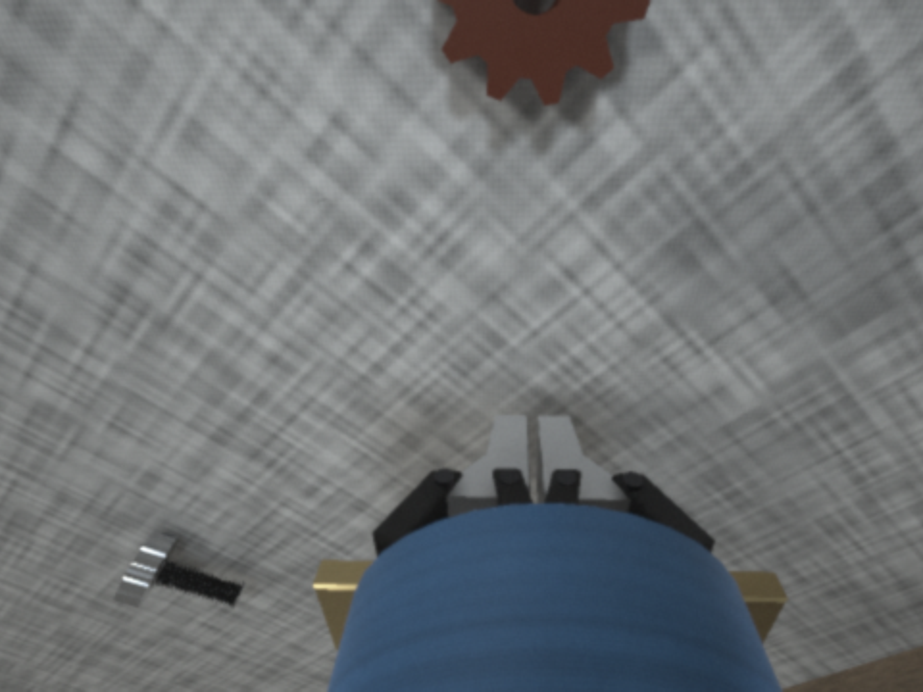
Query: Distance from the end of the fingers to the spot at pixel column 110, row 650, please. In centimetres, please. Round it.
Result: 31
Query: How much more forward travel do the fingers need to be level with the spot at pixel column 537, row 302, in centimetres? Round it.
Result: 3
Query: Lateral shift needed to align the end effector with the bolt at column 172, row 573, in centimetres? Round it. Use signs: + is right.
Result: -15
